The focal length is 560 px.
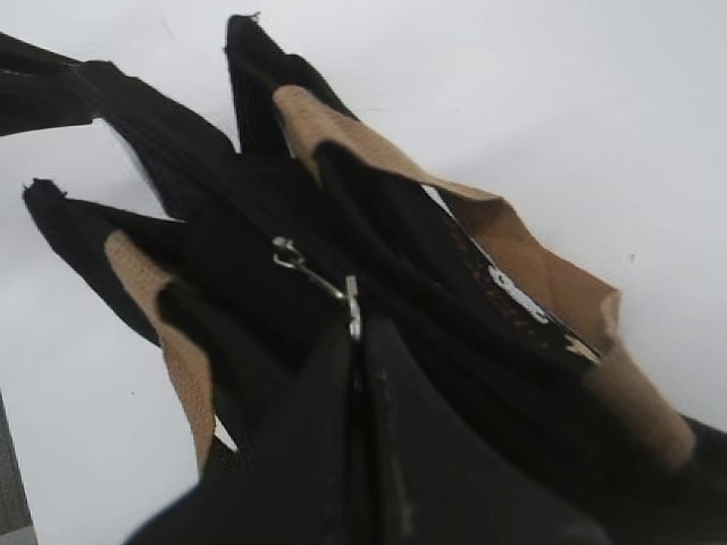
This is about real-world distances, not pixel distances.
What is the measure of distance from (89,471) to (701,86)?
1.427ft

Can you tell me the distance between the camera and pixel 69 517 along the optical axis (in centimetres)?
33.9

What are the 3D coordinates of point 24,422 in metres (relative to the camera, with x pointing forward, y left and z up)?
(0.372, 0.226, -0.113)

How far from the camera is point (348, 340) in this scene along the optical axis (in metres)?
0.107

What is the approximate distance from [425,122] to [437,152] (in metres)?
0.026

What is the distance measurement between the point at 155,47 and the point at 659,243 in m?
0.409

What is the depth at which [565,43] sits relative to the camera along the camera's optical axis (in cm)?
36.5

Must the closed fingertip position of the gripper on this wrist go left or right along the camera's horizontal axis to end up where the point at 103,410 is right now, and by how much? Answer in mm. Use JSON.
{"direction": "left", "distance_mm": 167}

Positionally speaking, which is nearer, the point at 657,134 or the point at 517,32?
the point at 657,134

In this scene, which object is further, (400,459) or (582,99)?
(582,99)

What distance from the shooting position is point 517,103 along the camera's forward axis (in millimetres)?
358

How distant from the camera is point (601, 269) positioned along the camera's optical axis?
0.307 metres

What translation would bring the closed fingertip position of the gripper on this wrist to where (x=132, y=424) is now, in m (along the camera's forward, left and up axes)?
(0.230, 0.145, -0.082)

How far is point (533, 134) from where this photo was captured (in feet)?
1.140

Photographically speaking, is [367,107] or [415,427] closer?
[415,427]

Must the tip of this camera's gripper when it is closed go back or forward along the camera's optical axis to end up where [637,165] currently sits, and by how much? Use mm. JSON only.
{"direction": "forward", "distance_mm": 202}

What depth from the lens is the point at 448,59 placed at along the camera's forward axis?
0.385 m

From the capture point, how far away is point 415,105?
1.245 feet

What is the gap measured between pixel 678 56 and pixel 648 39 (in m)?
0.022

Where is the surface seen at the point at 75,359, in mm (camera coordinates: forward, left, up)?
(380, 196, -73)

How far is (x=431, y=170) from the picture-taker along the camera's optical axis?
0.357 m

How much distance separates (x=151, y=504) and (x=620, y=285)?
11.56 inches

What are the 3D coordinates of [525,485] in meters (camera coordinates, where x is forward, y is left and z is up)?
(0.066, -0.019, -0.027)

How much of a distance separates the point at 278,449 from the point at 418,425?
0.065 feet

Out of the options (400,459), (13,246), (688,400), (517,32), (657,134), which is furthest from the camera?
(13,246)

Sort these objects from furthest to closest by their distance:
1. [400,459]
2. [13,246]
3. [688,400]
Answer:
[13,246]
[688,400]
[400,459]

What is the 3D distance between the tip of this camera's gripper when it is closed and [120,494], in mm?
285
